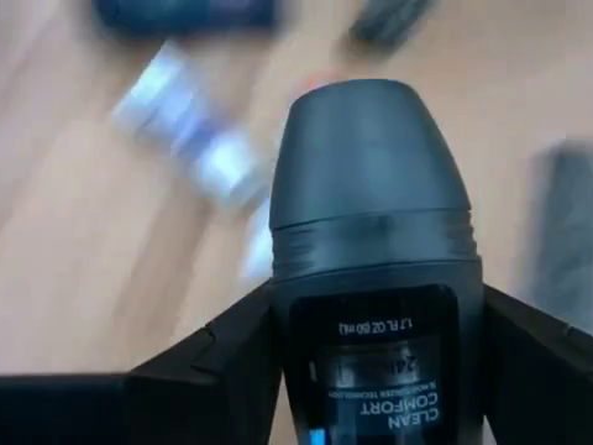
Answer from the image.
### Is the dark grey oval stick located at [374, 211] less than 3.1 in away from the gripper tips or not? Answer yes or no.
yes

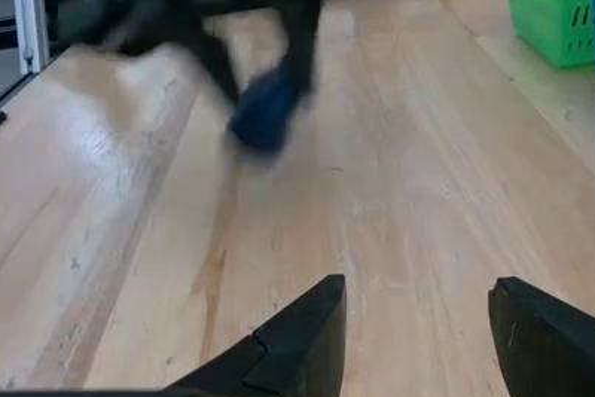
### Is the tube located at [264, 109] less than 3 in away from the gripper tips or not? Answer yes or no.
no

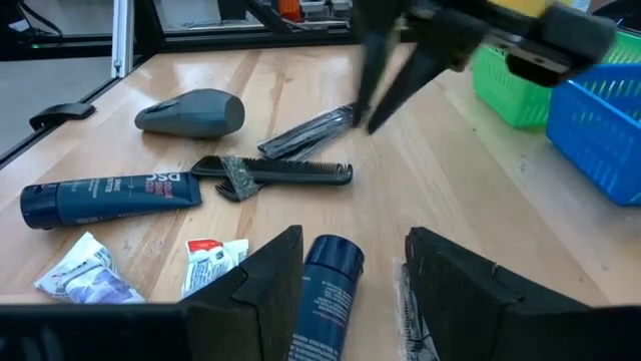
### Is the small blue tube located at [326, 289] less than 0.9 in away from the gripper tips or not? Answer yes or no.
no

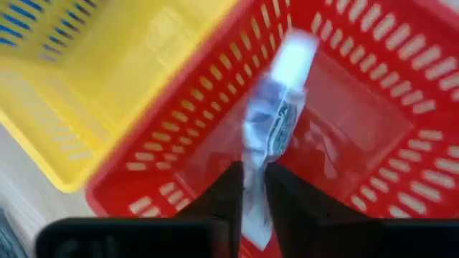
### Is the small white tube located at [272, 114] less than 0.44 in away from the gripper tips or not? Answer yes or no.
no

